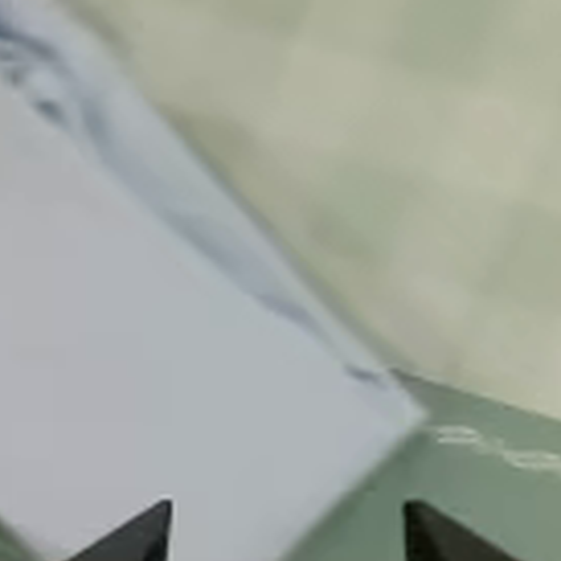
Range to the spot at (419, 71)? Reply in plain English.
Roughly 39.7 cm from the viewpoint.
What is the depth value of the spot at (296, 190)? Reply in plain English.
Depth: 41.3 cm.
Find the distance between the spot at (30, 202) and the spot at (296, 190). Reply in plain English.
I'd say 12.1 cm.
Is the camera more than 22 cm away from the spot at (30, 202)? Answer yes or no.
yes
How far into the scene is the spot at (346, 546), counting from the camera? Reply in plain English.
Roughly 40.4 cm from the viewpoint.
In this picture, how far from the camera is the spot at (464, 452)? Reply in plain English.
Maybe 39.0 cm.
Compute the depth of the spot at (313, 42) in camera coordinates. Reply in plain English.
The depth is 41.2 cm.
